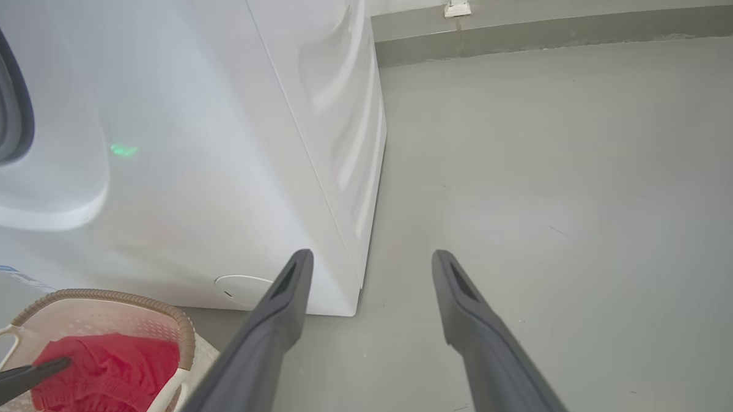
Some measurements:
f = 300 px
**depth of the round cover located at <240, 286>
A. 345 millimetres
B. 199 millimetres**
A.

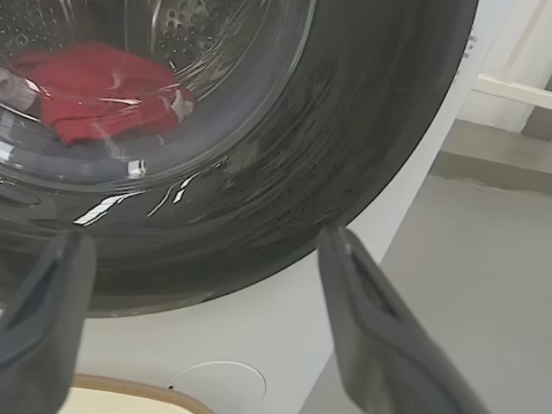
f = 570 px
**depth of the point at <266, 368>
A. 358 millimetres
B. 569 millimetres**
B.

